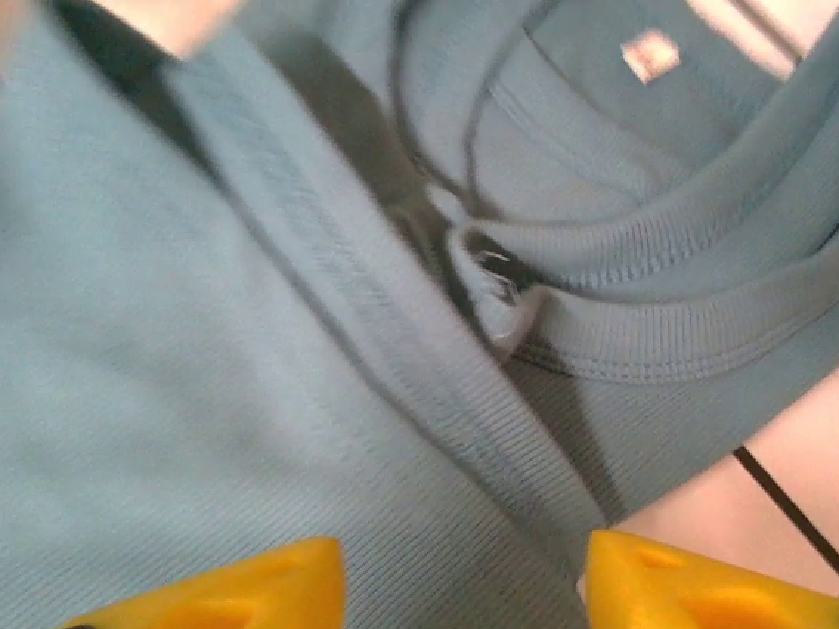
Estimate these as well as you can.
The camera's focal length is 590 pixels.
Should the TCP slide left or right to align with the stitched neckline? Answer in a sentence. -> Horizontally, the stitched neckline is offset from the gripper to the right.
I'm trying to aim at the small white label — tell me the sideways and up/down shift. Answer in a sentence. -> Lining up the fingers on the small white label means moving them 5.9 centimeters right and 7.4 centimeters up.
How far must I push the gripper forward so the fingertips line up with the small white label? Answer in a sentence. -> Counting only the direction the gripper points, the small white label is ahead of the jaw tips by 13.2 centimeters.
